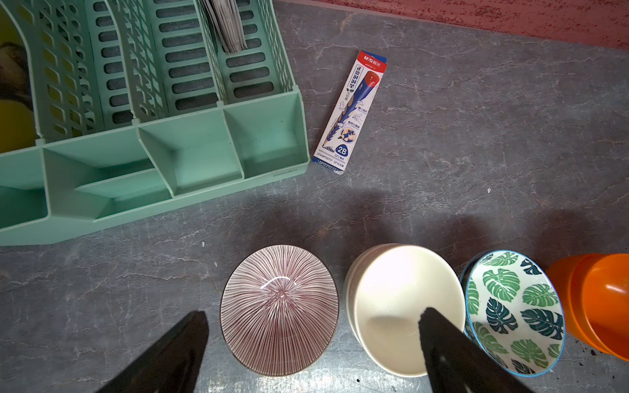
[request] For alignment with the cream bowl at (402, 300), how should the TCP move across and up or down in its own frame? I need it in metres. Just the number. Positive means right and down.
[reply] [0.107, 0.136]
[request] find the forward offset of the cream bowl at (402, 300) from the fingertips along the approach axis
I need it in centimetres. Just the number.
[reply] 12.0
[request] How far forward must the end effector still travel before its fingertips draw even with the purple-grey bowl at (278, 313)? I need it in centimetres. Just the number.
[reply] 10.6
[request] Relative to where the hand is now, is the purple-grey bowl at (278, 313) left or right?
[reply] left
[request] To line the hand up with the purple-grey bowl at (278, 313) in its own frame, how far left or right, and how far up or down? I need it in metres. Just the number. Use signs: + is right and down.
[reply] [-0.038, 0.139]
